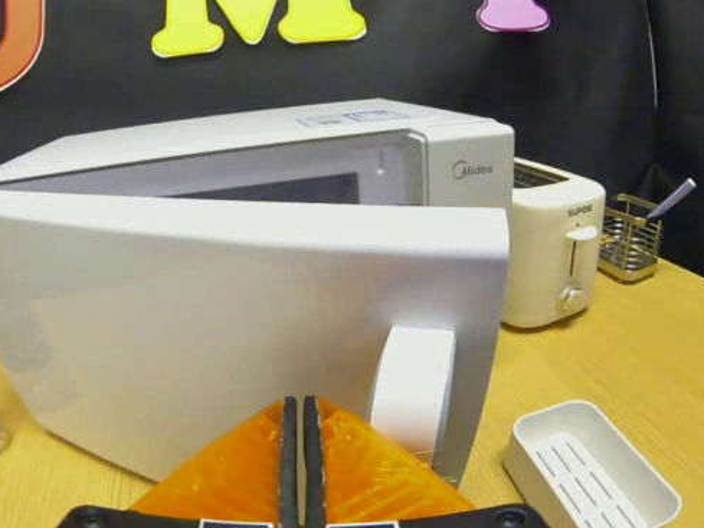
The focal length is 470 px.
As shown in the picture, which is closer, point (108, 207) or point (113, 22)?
point (108, 207)

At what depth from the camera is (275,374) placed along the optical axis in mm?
169

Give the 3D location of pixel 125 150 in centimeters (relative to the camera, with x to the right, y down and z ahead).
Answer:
(-14.6, -8.0, 26.2)

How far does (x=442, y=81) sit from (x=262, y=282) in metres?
0.702

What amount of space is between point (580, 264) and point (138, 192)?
39.9 centimetres

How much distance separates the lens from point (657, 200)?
0.886 meters

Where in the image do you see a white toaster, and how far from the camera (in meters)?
(556,248), 0.408 meters

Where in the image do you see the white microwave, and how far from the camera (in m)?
(464,167), 0.295 m

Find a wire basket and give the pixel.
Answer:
(631, 238)

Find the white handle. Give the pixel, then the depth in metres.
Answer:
[412,392], 0.129 metres

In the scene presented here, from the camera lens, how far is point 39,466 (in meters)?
0.271

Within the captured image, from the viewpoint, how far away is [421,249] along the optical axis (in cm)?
13.3

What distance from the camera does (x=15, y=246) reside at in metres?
0.177

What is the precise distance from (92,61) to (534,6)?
0.797 m

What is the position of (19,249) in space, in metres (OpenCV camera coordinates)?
(-0.156, -0.002, 0.177)

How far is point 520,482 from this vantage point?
26.7cm

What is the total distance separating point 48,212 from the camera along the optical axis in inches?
6.41

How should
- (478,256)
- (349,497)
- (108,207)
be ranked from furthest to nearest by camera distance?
1. (108,207)
2. (478,256)
3. (349,497)

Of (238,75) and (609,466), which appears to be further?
(238,75)

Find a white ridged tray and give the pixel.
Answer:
(592, 476)

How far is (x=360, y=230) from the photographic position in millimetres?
139

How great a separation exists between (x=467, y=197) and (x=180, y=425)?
0.784 ft
